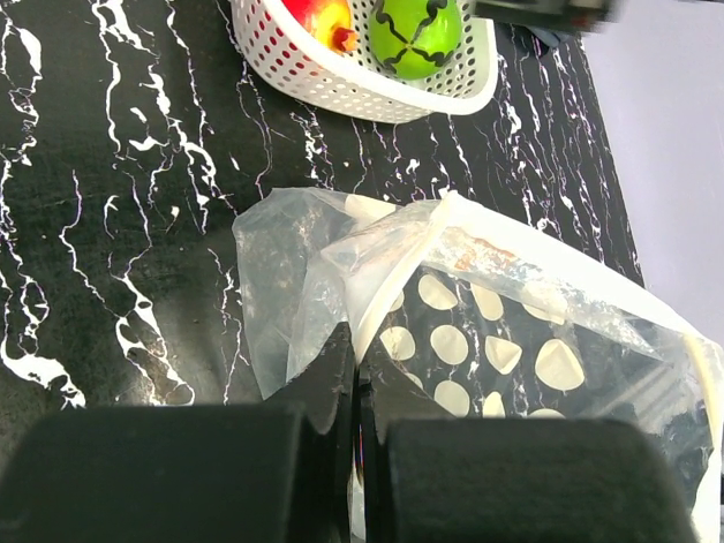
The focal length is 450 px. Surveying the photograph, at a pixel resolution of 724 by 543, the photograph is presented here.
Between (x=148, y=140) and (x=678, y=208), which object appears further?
(x=678, y=208)

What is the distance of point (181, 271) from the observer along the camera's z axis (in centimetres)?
29.8

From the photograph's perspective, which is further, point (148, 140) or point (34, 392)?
point (148, 140)

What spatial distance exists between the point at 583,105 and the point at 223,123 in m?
0.592

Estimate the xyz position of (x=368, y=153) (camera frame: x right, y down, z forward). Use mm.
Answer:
(6, -107, 412)

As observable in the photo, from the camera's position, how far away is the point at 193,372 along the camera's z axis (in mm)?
291

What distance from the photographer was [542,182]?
581mm

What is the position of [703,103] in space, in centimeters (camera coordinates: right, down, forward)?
(50.3, -24.8, 65.3)

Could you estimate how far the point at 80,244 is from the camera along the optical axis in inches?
10.48

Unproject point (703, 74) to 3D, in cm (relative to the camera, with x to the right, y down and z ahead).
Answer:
(49.9, -28.8, 64.8)

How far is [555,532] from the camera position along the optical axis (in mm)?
29

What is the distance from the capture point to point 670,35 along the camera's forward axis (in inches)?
26.39

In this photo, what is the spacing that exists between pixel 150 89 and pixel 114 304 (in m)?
0.148

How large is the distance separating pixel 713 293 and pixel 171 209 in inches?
30.55

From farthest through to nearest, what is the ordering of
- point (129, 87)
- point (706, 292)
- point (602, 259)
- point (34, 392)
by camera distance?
1. point (706, 292)
2. point (602, 259)
3. point (129, 87)
4. point (34, 392)

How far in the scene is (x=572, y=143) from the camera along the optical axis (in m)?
0.648

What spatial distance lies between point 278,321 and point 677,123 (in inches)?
27.64

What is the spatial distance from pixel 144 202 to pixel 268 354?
0.427 feet

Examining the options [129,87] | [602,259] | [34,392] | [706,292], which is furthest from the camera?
[706,292]

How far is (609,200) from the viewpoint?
68.9 centimetres

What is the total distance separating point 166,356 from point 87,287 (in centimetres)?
6.2

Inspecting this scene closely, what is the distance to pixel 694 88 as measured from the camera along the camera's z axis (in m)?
0.658

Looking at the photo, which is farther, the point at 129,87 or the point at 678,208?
the point at 678,208
